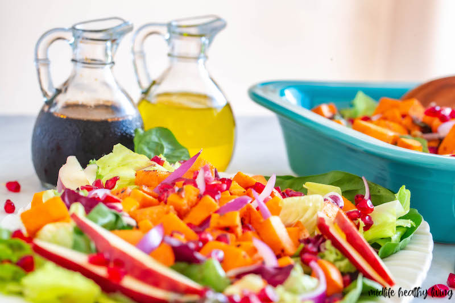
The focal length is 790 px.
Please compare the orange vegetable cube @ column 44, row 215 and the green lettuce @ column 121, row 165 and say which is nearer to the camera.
the orange vegetable cube
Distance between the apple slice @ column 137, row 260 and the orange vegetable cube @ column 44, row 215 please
2.9 inches
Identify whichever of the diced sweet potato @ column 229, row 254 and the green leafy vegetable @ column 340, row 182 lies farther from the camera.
the green leafy vegetable
